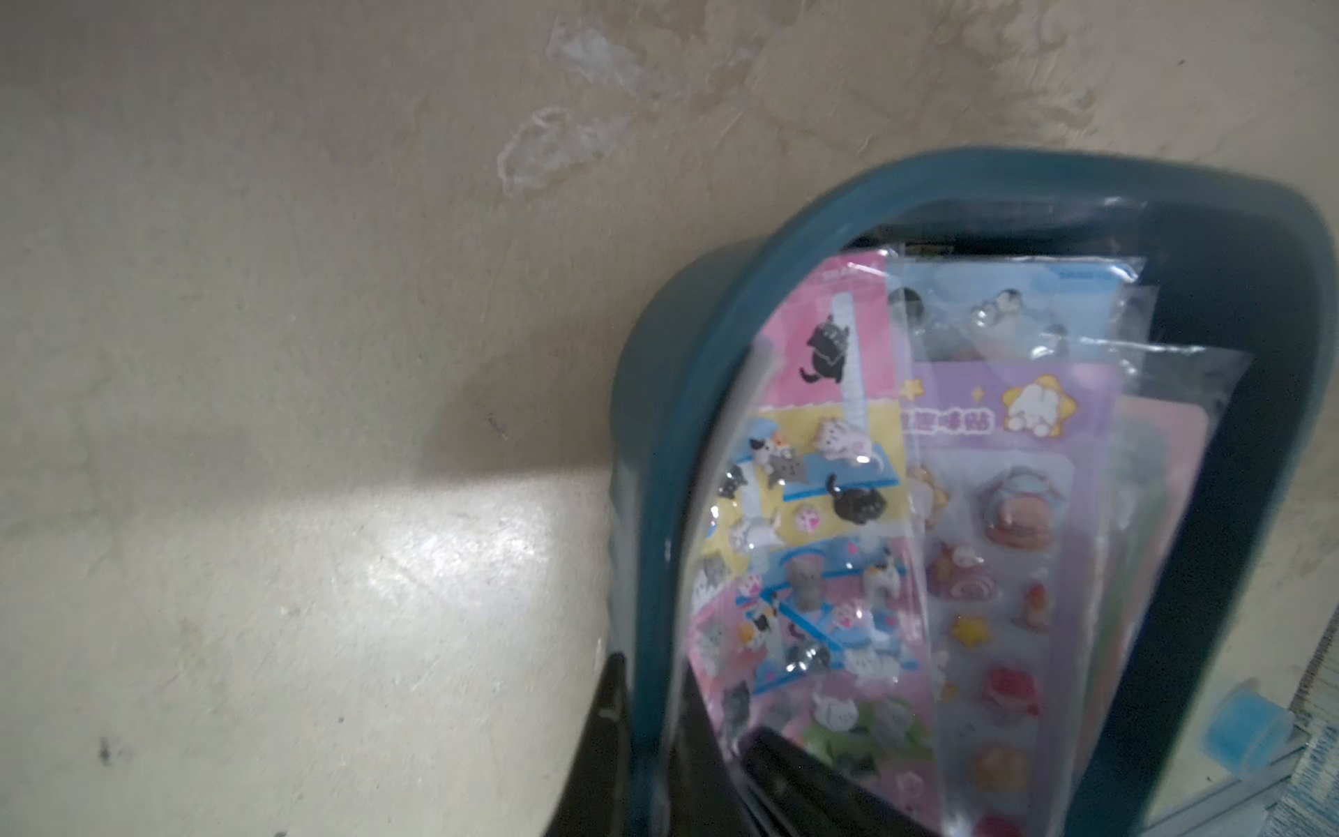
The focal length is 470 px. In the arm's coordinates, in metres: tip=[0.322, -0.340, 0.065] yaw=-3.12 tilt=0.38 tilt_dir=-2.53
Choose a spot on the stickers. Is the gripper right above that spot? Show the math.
Stickers: at (833, 507)
Spot straight below the gripper: (598, 548)
Offset right in the image ~ 0.054 m
Offset up in the image ~ 0.019 m
Image right, in the arm's axes = (cos(yaw), sin(yaw)) = (cos(-3.12), sin(-3.12)) = (-1.000, -0.022)
Image up, in the arm's axes = (-sin(yaw), cos(yaw)) = (0.022, -1.000)
Move = offset right * image right + offset up * image up = 0.054 * (-1.000, -0.022) + 0.019 * (0.022, -1.000) = (-0.054, -0.020) m
Target = tip + move = (0.322, -0.340) + (-0.054, -0.020) = (0.268, -0.360) m
Distance to move = sqrt((-0.054)**2 + (-0.020)**2) = 0.058 m
Lined up (within 0.02 m)? 0.058 >= 0.02, so no
